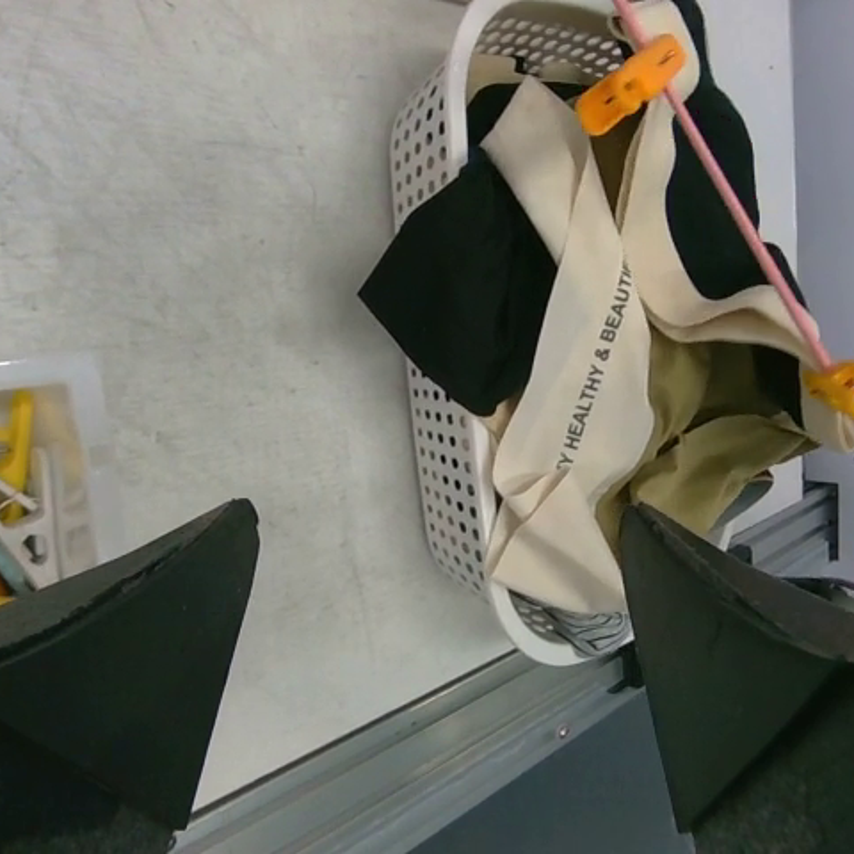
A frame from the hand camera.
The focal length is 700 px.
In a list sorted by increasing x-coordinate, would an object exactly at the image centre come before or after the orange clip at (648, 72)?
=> before
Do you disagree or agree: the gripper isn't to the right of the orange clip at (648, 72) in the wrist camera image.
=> agree
